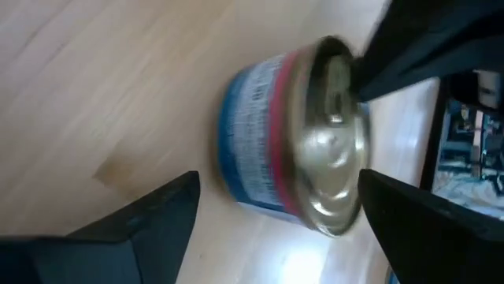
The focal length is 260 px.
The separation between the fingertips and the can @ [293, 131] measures 1 in.
